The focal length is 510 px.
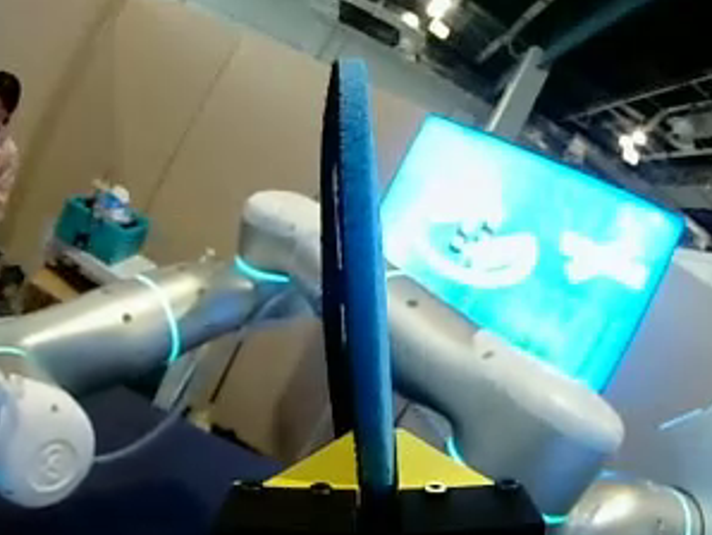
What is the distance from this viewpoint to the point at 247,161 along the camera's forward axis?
2.317 meters

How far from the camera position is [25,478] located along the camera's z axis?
27.2 centimetres

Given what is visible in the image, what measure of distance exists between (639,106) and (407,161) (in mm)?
6074

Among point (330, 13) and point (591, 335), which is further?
point (330, 13)

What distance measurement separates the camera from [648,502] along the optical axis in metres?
0.379

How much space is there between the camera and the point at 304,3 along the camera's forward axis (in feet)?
24.108

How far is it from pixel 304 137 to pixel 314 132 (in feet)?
0.163

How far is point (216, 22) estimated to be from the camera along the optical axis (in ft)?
7.623

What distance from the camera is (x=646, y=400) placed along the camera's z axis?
2092 millimetres

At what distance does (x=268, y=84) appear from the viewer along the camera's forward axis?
2.304 metres

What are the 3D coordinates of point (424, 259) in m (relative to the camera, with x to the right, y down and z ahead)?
(0.246, -0.029, 1.819)

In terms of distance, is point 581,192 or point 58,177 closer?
point 581,192

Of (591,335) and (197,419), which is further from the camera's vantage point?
(197,419)

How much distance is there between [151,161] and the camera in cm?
235.5

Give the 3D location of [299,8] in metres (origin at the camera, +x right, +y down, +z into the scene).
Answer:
(-0.951, -4.155, 7.357)

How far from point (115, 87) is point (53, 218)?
2.585ft

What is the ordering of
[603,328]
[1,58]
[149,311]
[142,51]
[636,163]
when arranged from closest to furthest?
[149,311]
[603,328]
[1,58]
[142,51]
[636,163]

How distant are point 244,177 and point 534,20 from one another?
17.105 ft

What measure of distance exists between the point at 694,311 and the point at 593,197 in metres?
1.113

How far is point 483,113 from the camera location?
7.492 metres

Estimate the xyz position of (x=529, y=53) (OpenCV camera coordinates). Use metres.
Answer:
(2.363, -2.925, 6.205)

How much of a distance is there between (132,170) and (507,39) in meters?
5.895

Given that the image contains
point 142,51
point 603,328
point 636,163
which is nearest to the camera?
point 603,328
